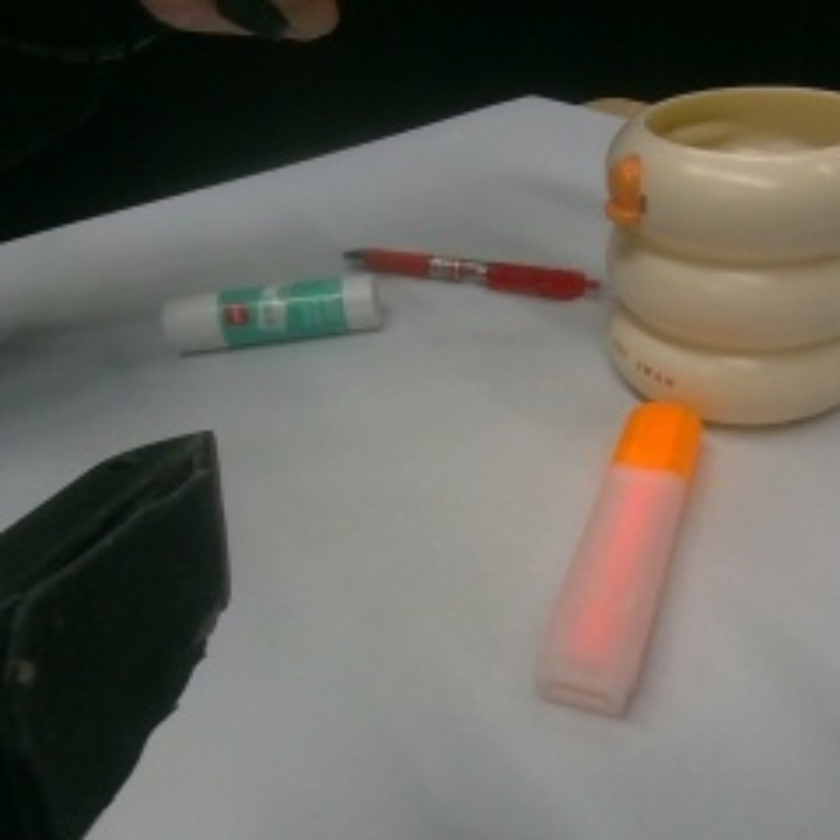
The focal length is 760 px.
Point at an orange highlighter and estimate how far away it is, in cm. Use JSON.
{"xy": [593, 656], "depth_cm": 18.8}
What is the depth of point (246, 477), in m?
0.280
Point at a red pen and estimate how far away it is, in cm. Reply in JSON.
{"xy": [561, 285], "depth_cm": 36.7}
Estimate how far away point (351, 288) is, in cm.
34.7
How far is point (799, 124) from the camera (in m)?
0.285
